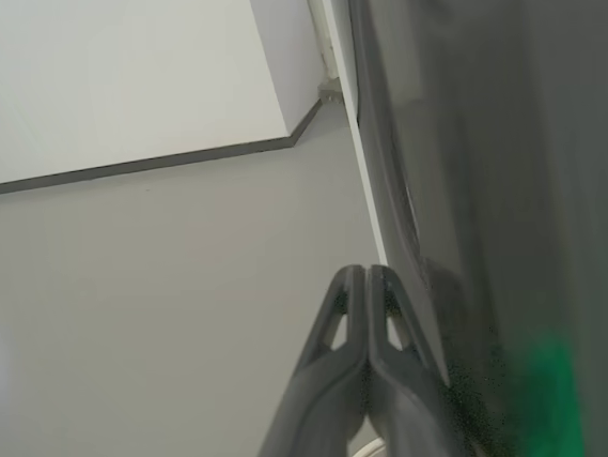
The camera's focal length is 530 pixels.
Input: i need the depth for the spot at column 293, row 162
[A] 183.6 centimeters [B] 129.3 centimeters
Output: [A]
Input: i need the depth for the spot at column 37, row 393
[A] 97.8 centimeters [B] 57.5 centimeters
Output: [A]
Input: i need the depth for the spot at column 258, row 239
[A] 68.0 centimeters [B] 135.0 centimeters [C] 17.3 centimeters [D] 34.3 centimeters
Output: [B]
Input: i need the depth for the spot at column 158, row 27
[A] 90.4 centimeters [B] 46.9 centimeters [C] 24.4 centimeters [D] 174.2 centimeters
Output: [D]
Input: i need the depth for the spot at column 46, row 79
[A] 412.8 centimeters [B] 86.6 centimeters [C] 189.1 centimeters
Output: [C]
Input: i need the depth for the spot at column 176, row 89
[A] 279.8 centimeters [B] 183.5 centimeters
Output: [B]
